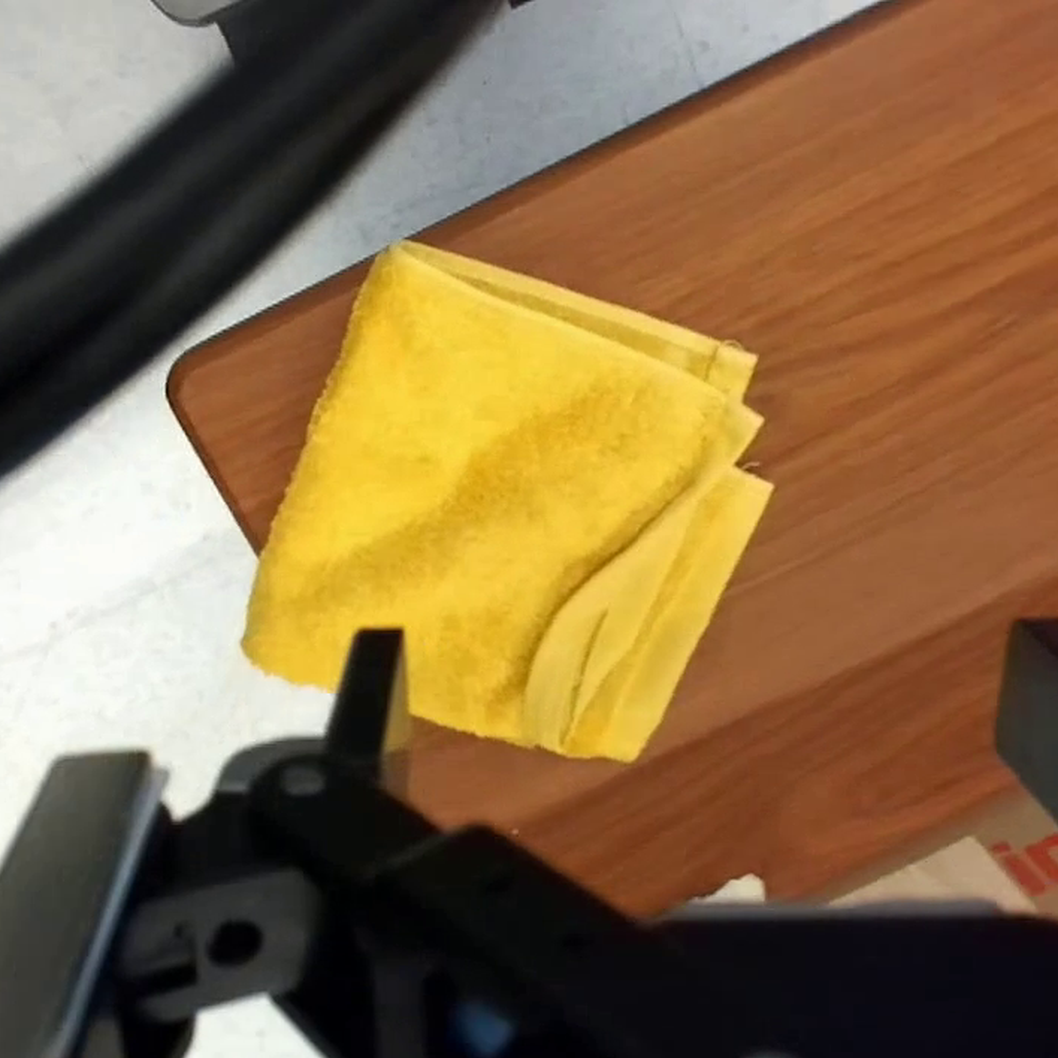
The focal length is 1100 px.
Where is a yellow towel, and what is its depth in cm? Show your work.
Location: (522, 505)
Endpoints: (450, 726), (588, 300)
Span in pixels = √((588 − 450)² + (726 − 300)²) = 448 px
Actual span ≈ 16.8 cm
Depth = focal length × actual span ÷ span in pixels = 1100 × 16.8 ÷ 448 = 41.2 cm
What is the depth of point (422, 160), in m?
1.048
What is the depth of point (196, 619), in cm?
114.7
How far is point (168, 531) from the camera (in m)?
1.118
